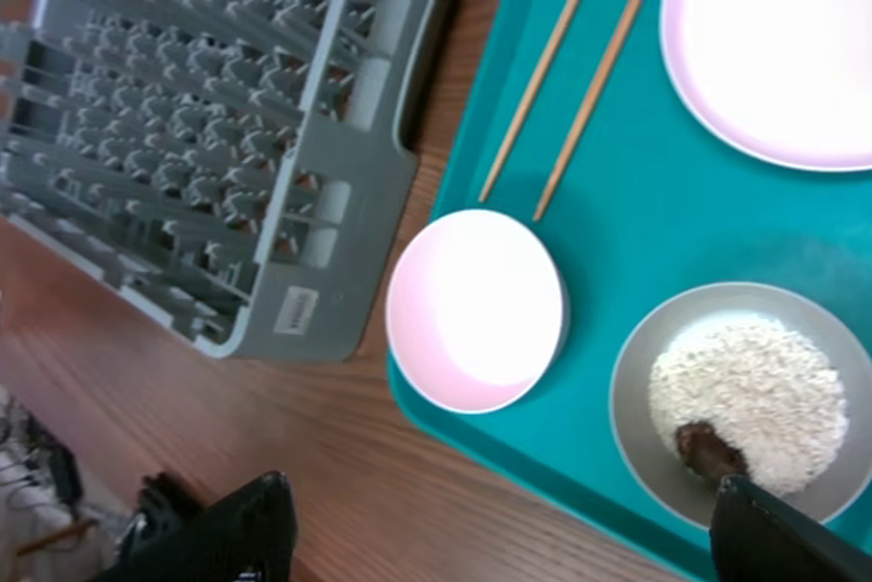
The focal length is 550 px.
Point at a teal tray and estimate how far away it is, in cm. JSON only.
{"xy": [677, 214], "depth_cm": 31.8}
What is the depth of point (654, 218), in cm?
32.4
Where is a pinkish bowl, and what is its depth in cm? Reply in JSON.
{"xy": [477, 296], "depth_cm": 36.3}
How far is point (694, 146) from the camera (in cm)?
31.6
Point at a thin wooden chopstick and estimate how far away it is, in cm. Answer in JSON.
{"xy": [604, 73], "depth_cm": 33.9}
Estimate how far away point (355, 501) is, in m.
0.42
